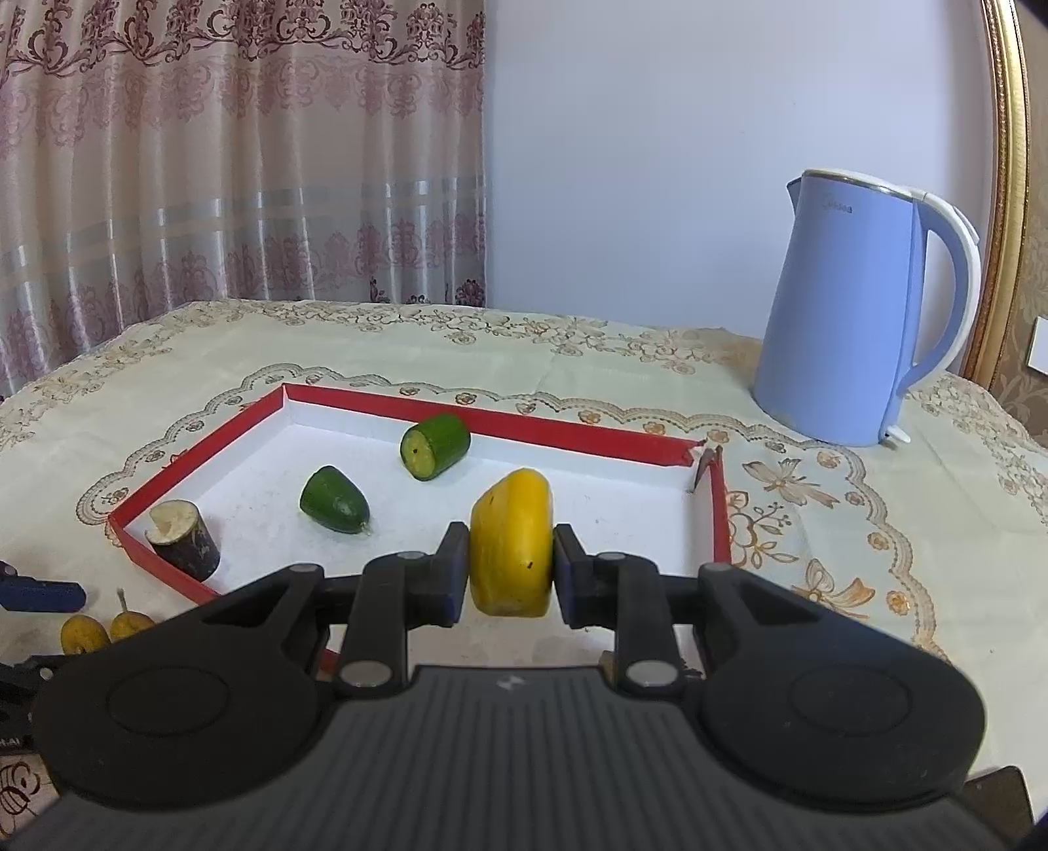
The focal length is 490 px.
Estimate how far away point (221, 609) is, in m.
0.069
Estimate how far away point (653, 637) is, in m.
0.065
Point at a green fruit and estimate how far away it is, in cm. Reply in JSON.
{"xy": [333, 501], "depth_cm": 24.8}
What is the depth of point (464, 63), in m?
1.090
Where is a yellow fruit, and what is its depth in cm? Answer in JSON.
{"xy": [511, 521], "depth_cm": 12.4}
